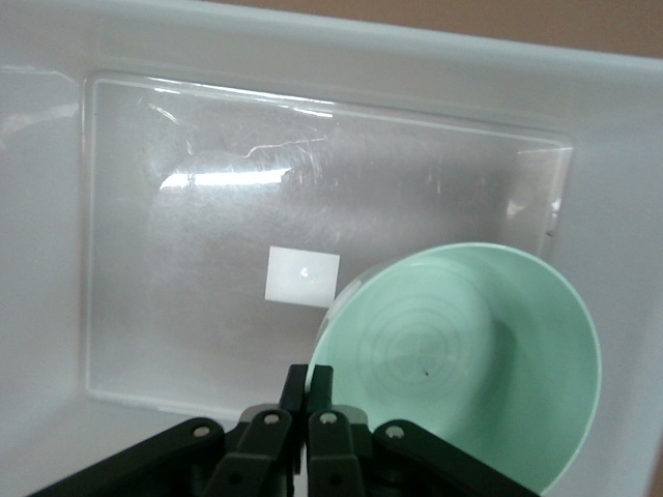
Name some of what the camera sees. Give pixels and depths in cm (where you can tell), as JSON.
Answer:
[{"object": "bowl", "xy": [466, 351], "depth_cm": 20.2}, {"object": "clear box", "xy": [62, 206]}]

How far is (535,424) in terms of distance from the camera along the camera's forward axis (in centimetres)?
17.2

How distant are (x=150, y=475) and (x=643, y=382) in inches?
7.82

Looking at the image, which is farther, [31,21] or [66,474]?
[66,474]

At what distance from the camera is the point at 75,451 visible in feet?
0.775

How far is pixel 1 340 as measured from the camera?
0.681ft

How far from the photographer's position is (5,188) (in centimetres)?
19.7

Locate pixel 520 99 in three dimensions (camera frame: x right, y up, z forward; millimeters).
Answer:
(89, 73, 191)

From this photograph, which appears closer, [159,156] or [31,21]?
[31,21]

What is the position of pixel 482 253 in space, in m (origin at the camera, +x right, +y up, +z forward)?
(0.061, 0.000, 0.165)

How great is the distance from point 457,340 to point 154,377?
0.203 metres

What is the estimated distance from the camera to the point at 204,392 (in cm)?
27.6

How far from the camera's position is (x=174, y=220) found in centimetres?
25.4

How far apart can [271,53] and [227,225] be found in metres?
0.114

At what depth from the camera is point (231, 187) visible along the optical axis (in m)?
0.250

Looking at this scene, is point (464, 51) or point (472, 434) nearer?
point (464, 51)

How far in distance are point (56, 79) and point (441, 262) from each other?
22.5cm

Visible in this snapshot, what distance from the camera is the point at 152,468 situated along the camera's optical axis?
95 mm
